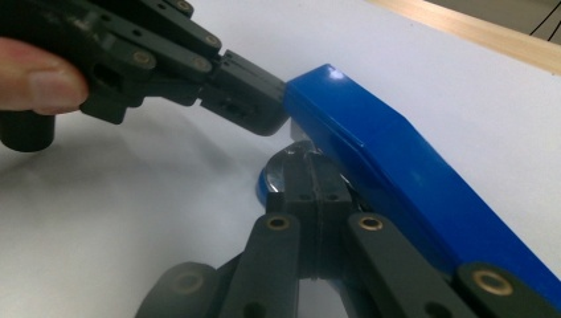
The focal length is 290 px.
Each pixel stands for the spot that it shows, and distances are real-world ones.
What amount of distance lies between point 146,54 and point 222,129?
0.275 feet

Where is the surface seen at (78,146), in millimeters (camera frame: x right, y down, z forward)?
(-122, -7, 172)

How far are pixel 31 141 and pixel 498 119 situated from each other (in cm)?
26.7

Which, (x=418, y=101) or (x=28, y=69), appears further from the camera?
(x=418, y=101)

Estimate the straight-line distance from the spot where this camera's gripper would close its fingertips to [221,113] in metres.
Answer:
0.046

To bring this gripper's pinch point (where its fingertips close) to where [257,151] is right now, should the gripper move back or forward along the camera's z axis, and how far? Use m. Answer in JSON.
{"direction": "forward", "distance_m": 0.053}

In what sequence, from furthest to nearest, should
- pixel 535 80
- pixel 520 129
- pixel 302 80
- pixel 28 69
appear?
pixel 535 80 > pixel 520 129 > pixel 302 80 > pixel 28 69

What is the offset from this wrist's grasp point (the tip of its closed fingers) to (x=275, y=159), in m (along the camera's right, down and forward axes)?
(-0.011, -0.006, 0.019)

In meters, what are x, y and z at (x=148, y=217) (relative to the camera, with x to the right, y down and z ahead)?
(-0.064, 0.029, 0.139)

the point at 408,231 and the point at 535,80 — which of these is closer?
the point at 408,231

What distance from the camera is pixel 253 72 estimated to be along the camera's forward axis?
0.411ft

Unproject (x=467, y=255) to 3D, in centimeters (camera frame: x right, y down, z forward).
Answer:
(4.9, 2.5, 7.5)

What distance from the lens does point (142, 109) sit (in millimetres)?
192

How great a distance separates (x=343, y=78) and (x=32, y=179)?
0.172 meters

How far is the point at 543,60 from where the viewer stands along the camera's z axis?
25.8 centimetres

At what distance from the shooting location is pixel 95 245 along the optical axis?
13.1cm

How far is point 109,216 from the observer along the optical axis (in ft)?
0.460

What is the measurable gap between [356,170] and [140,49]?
0.082 meters

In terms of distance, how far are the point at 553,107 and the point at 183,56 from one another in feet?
0.734

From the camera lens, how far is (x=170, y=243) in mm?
131

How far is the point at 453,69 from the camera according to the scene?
212mm

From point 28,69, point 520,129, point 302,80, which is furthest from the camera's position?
point 520,129

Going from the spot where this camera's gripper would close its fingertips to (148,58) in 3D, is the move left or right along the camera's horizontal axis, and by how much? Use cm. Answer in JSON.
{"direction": "left", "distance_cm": 5.3}

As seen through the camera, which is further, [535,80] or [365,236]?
[535,80]

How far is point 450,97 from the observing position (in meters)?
0.193

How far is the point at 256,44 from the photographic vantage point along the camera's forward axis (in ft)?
0.803

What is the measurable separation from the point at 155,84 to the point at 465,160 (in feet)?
0.520
